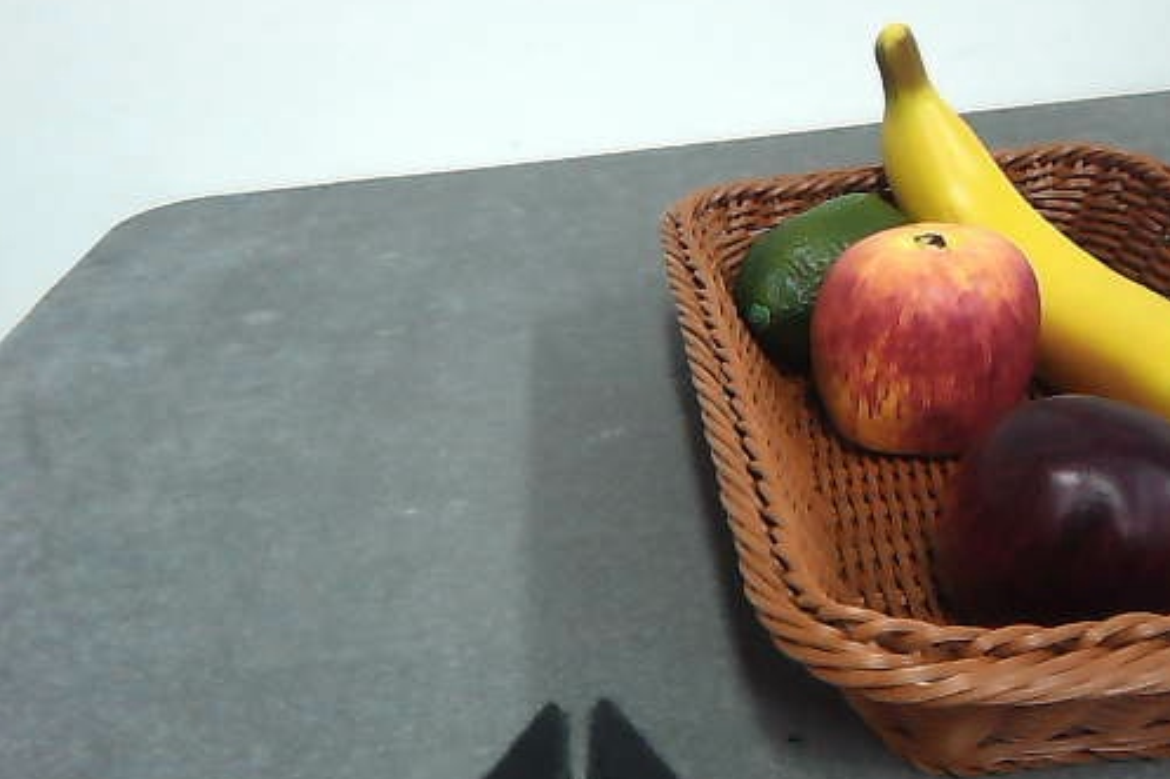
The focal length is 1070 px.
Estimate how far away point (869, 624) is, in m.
0.21
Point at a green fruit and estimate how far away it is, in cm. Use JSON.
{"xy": [780, 281], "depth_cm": 37.9}
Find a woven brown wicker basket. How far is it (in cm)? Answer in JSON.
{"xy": [832, 521], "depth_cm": 32.3}
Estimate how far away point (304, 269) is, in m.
0.58
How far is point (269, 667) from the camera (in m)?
0.31
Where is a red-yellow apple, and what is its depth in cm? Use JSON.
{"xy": [926, 311], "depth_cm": 31.2}
